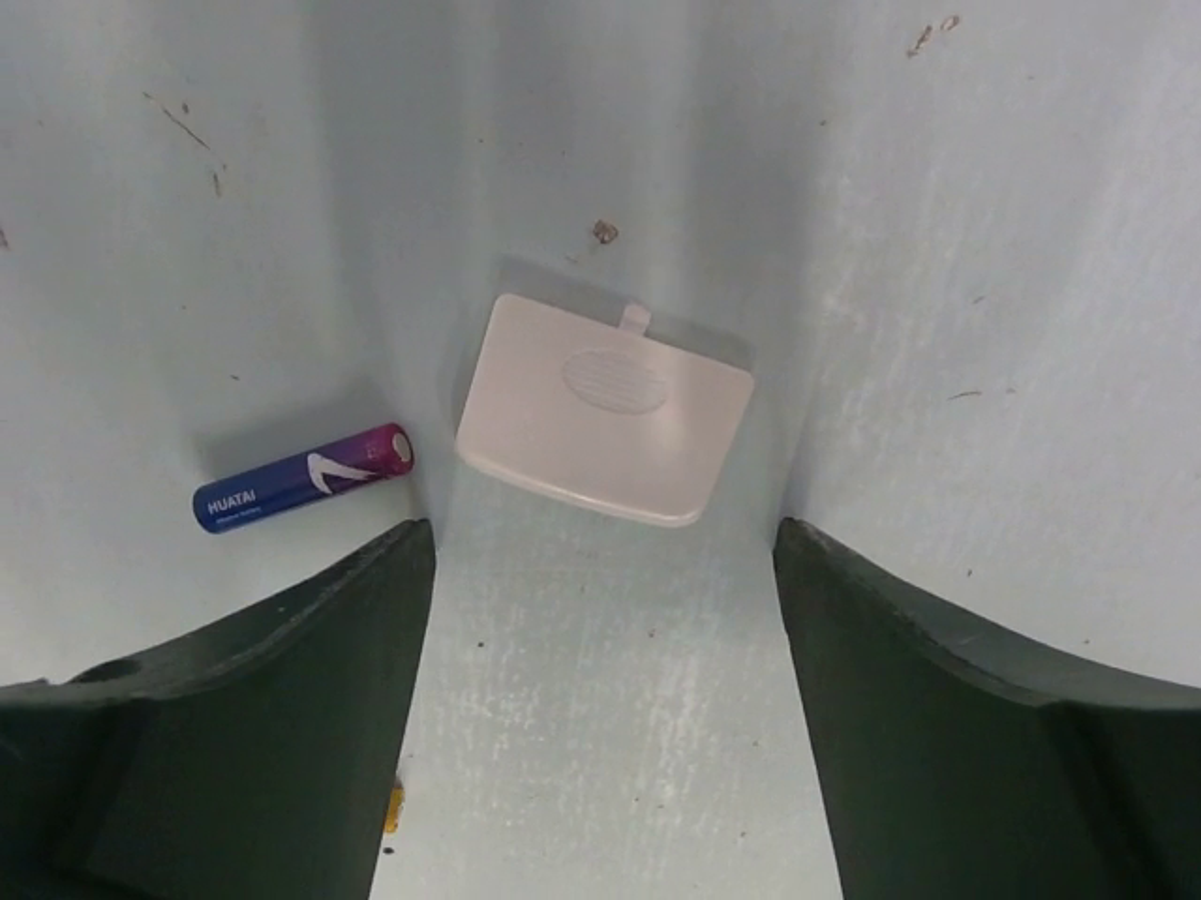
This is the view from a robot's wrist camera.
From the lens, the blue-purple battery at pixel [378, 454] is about 5.3in away.
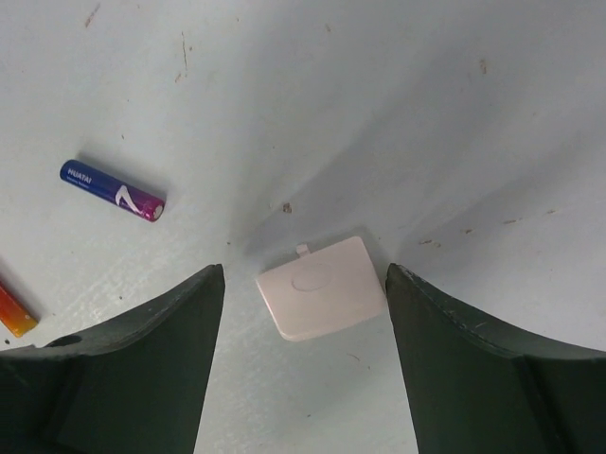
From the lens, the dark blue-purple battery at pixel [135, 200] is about 6.0in away.
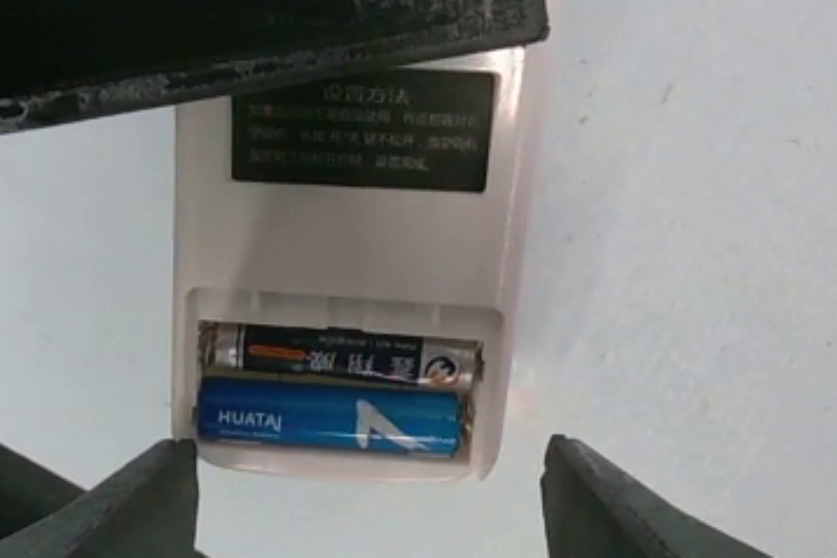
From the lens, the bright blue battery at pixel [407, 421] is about 5.6in away.
